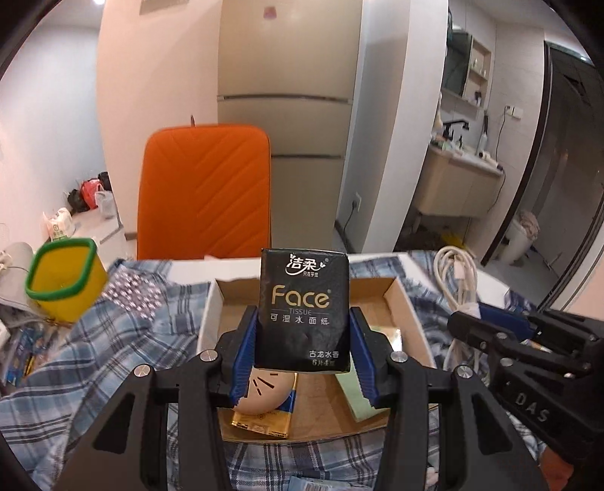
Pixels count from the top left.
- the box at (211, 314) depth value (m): 0.240
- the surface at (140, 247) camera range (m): 0.541
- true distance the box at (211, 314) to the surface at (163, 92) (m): 1.380
